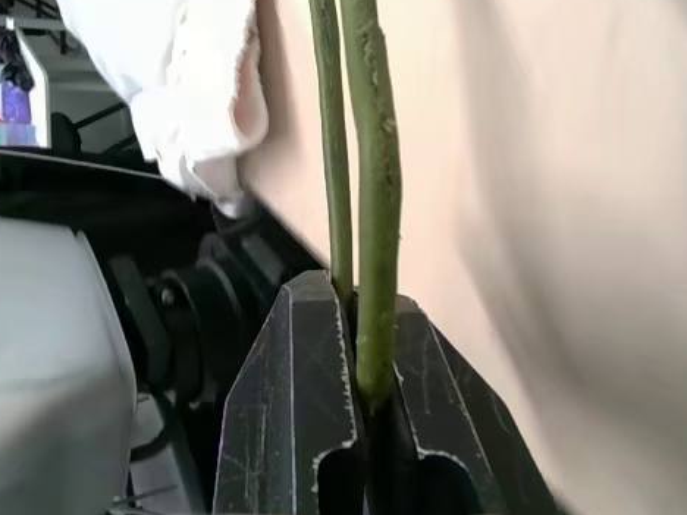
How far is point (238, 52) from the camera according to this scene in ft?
0.627

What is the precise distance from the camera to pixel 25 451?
22.2 cm

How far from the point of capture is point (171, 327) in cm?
29.3

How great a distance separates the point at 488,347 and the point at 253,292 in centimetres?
18.2

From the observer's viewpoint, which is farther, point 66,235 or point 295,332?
point 66,235

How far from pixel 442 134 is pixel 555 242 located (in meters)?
0.038

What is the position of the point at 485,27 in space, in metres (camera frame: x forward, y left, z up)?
(0.125, -0.030, 0.049)

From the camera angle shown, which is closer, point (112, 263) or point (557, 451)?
point (557, 451)

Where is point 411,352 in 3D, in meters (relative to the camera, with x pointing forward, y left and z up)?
(0.071, -0.008, -0.012)

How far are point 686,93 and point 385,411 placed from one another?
7.4 centimetres

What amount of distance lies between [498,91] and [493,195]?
22mm

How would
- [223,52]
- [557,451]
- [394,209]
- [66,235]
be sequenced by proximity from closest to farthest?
[394,209], [557,451], [223,52], [66,235]

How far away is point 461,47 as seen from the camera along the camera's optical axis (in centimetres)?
13.1

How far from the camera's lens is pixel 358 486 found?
60mm

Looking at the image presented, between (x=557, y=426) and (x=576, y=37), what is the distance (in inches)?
3.23

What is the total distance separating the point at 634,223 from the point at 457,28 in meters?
0.057

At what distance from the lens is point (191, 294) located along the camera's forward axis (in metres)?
0.301

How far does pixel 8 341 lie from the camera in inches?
9.28

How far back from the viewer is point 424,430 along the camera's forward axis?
0.062 meters

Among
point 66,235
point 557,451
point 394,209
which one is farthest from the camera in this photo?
point 66,235

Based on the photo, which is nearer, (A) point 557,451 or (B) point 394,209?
(B) point 394,209

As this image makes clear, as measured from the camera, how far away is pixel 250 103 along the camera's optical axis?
0.201 meters

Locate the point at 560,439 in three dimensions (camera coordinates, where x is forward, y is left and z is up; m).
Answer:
(0.133, -0.048, -0.041)
